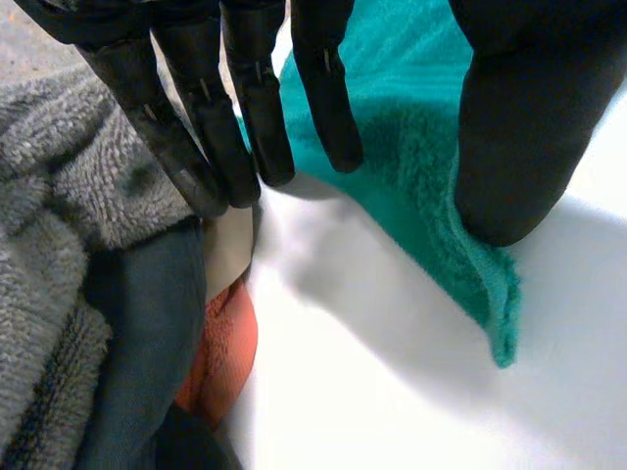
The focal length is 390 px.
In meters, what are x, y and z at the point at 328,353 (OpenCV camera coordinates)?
(0.006, 0.050, 0.165)

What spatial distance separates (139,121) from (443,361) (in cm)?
12.4

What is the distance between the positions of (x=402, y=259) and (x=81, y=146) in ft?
0.465

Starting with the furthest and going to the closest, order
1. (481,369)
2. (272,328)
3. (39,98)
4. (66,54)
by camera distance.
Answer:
(66,54) > (272,328) > (39,98) > (481,369)

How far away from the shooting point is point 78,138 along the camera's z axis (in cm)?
15.6

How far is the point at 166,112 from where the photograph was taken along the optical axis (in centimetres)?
11.5

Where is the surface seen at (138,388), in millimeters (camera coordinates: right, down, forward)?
(-67, 58, 147)

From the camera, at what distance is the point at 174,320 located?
168 mm

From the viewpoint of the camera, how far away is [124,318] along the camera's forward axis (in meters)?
0.157

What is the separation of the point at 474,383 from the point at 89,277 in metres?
0.157

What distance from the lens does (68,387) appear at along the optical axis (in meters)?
0.128

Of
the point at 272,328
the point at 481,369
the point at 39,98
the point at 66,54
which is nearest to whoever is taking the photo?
the point at 481,369

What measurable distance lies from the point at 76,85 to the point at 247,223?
120mm

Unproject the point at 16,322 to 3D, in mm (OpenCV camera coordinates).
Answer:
(-89, 25, 113)

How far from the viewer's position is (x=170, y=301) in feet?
0.559

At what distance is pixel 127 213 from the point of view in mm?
167

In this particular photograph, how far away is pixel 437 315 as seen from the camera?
14.1 centimetres

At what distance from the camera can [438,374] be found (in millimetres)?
130

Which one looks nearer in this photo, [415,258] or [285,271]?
[415,258]

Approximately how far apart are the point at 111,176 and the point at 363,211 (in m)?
0.117

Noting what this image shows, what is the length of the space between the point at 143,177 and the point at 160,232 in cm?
2.6

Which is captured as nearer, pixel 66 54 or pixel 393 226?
pixel 393 226
